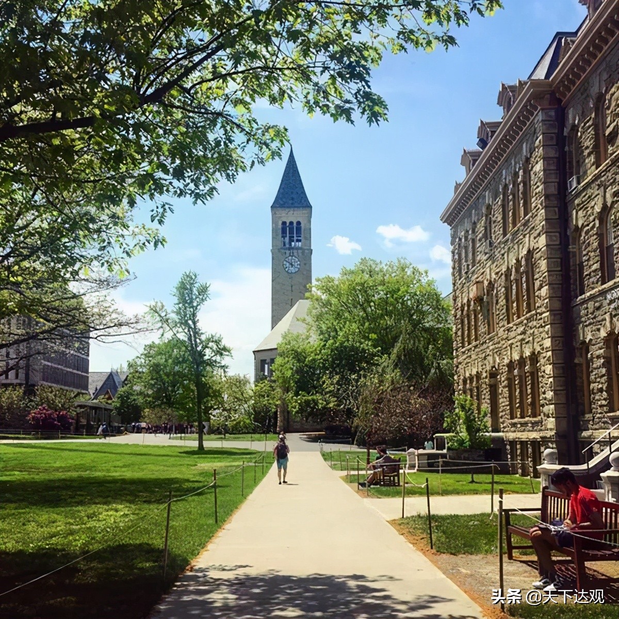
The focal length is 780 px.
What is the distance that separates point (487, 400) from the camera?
106ft

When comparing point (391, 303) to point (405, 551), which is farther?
point (391, 303)

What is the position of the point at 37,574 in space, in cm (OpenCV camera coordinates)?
(-354, 346, 1019)

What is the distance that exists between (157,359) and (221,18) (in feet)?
204

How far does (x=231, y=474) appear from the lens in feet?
95.7

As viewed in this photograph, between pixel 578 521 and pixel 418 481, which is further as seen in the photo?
pixel 418 481

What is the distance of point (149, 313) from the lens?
5100cm

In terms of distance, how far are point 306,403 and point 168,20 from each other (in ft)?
173

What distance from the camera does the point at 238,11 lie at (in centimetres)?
1081

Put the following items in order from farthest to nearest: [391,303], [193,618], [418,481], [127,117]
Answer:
[391,303] > [418,481] > [127,117] > [193,618]

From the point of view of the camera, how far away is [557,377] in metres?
23.5

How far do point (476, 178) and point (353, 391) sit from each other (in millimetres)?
28787

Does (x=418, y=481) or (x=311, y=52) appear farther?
(x=418, y=481)

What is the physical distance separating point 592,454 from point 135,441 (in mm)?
46694

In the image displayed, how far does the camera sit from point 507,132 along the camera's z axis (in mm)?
27484

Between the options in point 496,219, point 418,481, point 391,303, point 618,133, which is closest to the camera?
point 618,133

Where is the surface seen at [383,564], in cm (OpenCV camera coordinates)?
(99, 343, 1052)

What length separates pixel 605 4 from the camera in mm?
19391

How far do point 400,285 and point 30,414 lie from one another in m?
33.9

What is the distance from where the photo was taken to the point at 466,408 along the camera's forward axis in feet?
95.2

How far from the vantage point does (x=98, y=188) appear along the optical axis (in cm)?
1377

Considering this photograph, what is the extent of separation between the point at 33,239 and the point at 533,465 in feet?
56.6

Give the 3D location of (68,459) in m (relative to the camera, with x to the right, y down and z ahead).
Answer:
(-11.45, 7.13, 37.22)
